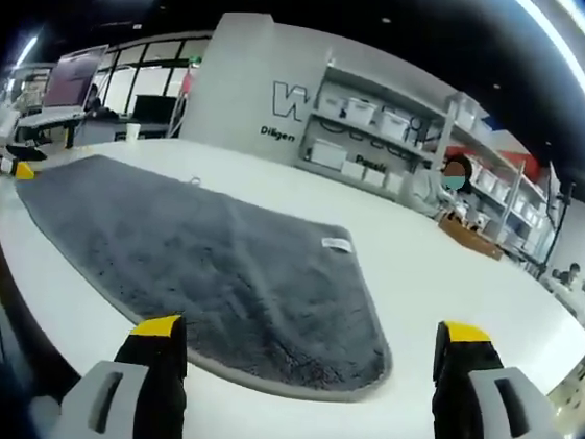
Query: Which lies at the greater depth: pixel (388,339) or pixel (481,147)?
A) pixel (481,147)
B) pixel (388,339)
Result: A
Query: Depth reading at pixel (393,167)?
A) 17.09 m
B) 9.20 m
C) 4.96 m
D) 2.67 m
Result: D
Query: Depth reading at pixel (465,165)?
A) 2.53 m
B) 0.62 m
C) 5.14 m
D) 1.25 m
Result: D
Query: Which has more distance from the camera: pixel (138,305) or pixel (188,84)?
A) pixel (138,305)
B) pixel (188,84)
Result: B
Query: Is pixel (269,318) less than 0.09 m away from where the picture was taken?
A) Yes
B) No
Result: B
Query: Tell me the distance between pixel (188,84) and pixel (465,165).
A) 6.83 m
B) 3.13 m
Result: B
